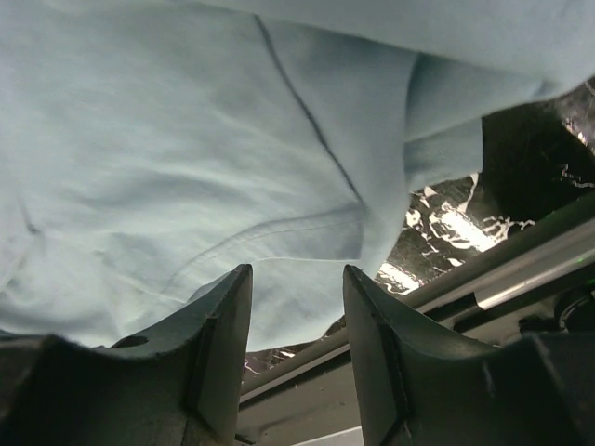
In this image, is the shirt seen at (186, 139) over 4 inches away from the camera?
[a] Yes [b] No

a

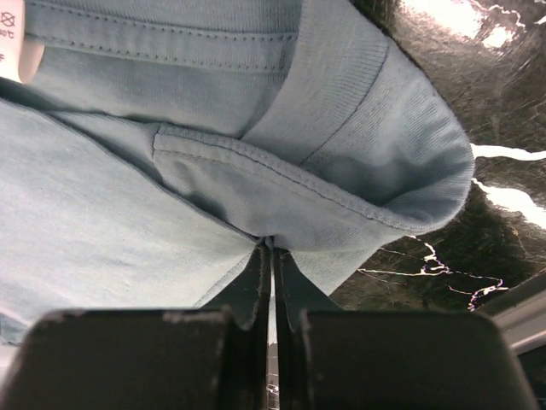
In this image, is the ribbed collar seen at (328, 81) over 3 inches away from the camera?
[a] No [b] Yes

b

